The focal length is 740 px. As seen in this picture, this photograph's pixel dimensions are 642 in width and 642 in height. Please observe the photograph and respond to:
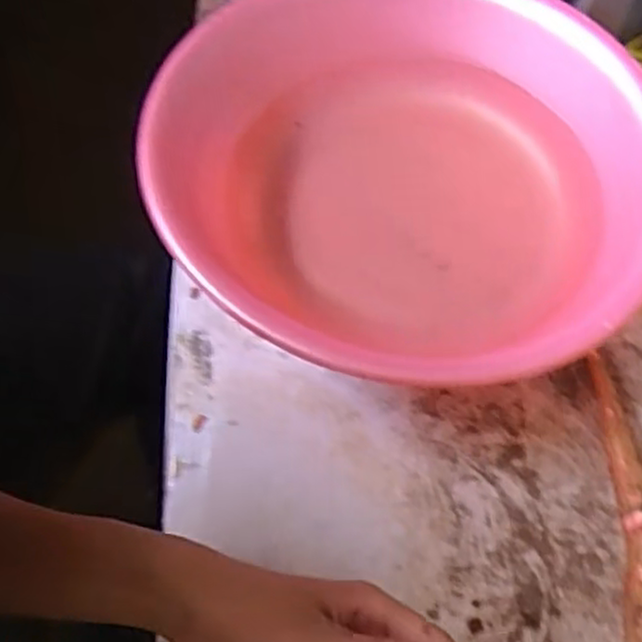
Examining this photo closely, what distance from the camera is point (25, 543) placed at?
39.6cm

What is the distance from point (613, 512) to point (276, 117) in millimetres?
446

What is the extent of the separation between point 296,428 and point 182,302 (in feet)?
0.497

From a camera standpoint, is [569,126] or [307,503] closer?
[307,503]

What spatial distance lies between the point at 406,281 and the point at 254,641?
1.155 feet

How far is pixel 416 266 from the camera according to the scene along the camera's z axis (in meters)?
0.635

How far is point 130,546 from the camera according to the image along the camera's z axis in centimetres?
37.8

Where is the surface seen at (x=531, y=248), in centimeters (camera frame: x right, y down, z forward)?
(18.3, -6.3, 62.1)

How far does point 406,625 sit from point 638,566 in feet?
0.738

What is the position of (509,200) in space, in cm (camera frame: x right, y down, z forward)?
(17.2, -10.8, 65.2)

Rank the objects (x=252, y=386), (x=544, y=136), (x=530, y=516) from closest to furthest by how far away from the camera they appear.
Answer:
(x=530, y=516) → (x=252, y=386) → (x=544, y=136)

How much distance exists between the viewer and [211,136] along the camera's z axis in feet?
2.113

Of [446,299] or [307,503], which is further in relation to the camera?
[446,299]

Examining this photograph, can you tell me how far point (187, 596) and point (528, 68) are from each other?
0.550m

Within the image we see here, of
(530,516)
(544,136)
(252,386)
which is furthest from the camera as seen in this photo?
(544,136)

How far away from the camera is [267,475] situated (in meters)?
0.567

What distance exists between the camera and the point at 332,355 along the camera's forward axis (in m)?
0.491

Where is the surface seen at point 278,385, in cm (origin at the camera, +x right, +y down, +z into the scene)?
(-3.0, 5.2, 60.0)

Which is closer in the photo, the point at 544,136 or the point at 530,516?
the point at 530,516

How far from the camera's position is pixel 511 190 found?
2.152 ft

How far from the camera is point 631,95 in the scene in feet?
2.013

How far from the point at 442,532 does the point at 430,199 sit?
11.65 inches

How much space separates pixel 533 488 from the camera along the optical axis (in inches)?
21.90
